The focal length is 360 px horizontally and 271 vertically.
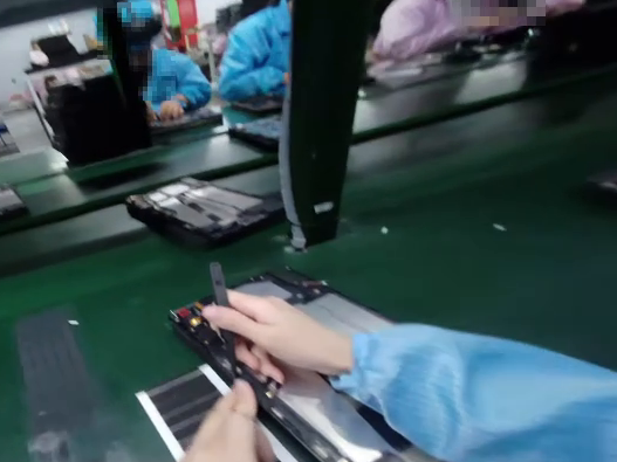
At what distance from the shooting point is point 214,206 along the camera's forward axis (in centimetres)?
59.8

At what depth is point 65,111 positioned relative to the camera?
0.806 metres

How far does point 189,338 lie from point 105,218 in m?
0.423

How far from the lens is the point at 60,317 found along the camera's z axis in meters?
0.346

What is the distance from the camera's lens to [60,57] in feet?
8.763

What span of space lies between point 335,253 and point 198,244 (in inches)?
6.59

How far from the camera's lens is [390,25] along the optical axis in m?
1.974

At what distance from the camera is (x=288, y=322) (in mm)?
287

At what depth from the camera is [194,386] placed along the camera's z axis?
295mm

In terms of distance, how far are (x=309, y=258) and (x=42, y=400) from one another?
0.363m

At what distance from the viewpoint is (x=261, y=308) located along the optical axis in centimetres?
29.4

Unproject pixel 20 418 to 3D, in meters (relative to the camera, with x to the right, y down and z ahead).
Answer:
(-0.223, 0.216, 0.231)

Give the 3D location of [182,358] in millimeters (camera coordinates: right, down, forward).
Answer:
(-102, 155, 318)

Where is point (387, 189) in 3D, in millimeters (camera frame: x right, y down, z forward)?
(111, -86, 722)

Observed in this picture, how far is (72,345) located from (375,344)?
10.66 inches

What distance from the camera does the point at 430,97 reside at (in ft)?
7.287
